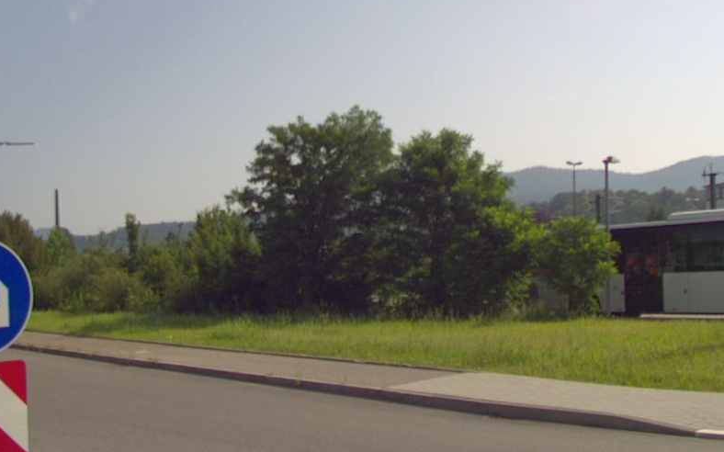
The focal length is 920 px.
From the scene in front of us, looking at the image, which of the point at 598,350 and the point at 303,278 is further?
the point at 303,278

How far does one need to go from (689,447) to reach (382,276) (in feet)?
79.2

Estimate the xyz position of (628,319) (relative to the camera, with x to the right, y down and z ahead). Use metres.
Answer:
(6.63, 2.29, 23.21)

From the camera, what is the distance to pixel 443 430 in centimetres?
1014

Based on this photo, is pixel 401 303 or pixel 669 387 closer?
pixel 669 387

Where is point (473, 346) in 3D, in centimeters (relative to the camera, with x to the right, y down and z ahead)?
(205, 218, 1703)

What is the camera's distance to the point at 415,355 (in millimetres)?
16920

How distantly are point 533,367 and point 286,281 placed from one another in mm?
17022

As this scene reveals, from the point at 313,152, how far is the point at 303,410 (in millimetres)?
19861

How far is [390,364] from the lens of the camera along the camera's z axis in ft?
53.1

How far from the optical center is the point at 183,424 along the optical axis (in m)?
10.6

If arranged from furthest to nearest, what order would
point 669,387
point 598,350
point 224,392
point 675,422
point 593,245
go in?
point 593,245 > point 598,350 > point 224,392 > point 669,387 > point 675,422

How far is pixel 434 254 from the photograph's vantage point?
27.8m

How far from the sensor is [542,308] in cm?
2650

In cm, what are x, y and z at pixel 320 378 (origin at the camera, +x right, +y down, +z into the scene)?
(-69, 240, 1473)

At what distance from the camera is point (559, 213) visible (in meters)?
26.1

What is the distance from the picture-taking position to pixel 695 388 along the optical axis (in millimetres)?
12266

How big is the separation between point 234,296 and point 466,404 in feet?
73.2

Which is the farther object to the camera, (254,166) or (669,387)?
(254,166)

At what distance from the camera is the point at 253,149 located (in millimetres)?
30977

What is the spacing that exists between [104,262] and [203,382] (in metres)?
28.5

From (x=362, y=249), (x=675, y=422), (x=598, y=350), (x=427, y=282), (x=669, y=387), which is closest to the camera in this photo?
(x=675, y=422)

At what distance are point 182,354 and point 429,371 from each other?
696cm
